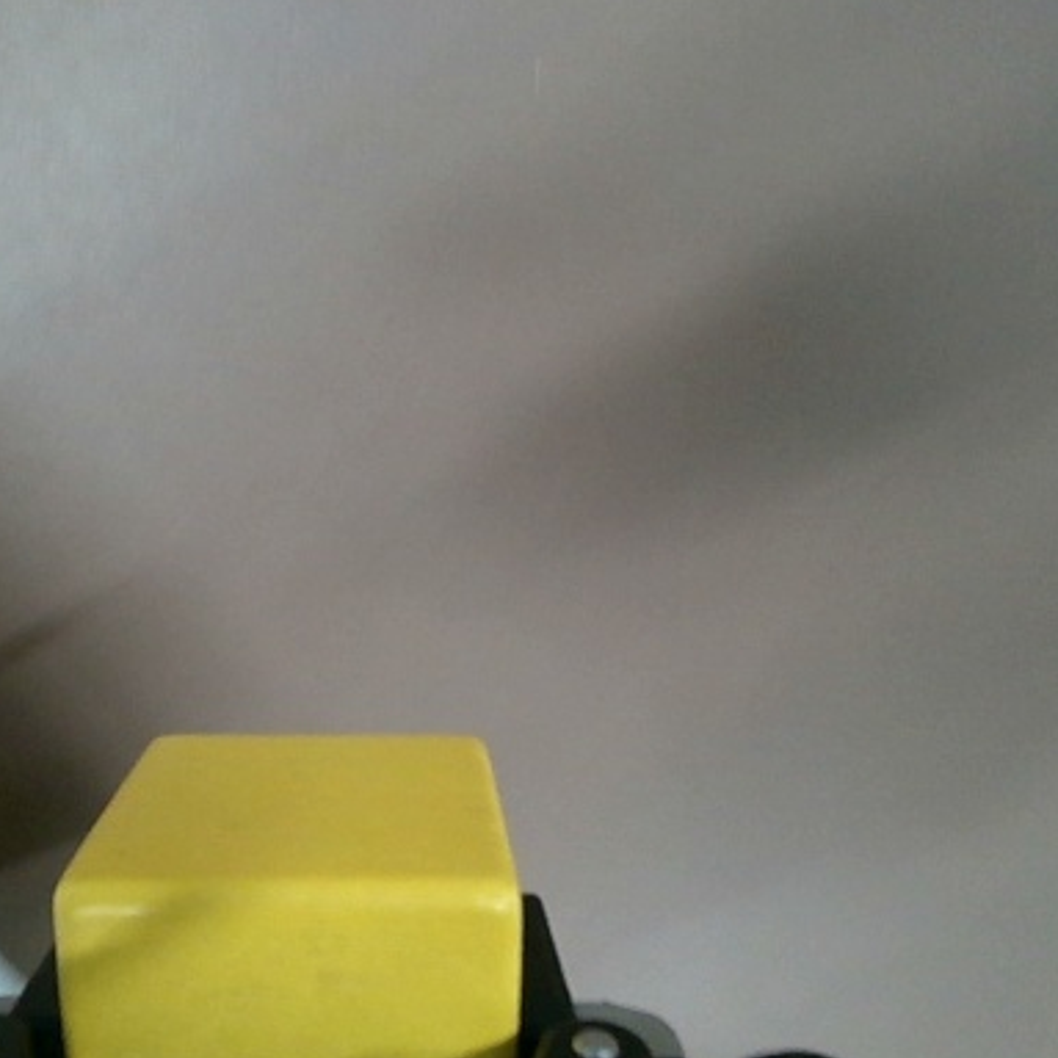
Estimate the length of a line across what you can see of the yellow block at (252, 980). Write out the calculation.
True size ≈ 5.3 cm
Endpoints: (62, 980), (517, 980)
Apparent size = 517 − 62 = 455 px
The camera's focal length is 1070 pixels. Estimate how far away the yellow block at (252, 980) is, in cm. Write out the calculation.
Depth = focal length × true size ÷ apparent size = 1070 × 5.3 ÷ 455 = 12.5 cm
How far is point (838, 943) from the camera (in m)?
0.464
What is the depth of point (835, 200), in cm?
34.2
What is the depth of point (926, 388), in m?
0.366
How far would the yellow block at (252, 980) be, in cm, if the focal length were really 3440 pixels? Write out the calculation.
Depth = focal length × true size ÷ apparent size = 3440 × 5.3 ÷ 455 = 40.1 cm
